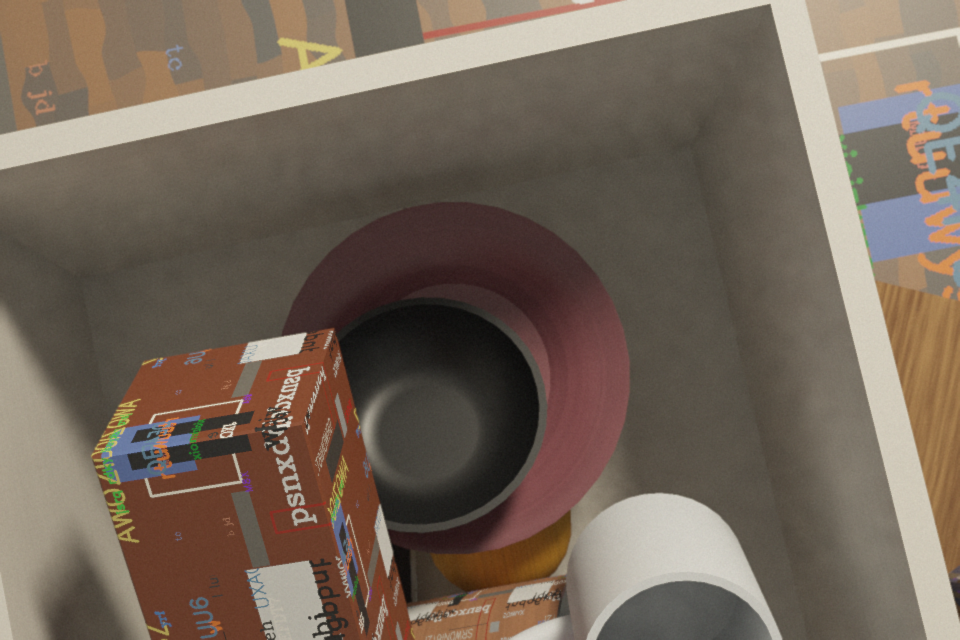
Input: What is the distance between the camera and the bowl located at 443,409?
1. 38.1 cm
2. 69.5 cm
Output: 2.
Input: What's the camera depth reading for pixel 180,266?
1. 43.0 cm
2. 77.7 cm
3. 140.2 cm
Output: 2.
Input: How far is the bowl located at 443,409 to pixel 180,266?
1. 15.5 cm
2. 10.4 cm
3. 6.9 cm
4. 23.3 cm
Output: 1.
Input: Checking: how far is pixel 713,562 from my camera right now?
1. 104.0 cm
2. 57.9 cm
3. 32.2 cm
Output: 2.
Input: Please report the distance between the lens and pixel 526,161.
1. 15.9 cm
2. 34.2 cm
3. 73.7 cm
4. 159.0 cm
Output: 3.
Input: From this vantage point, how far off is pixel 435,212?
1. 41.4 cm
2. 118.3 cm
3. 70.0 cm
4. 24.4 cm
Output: 3.
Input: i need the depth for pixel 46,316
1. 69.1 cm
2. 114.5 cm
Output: 1.
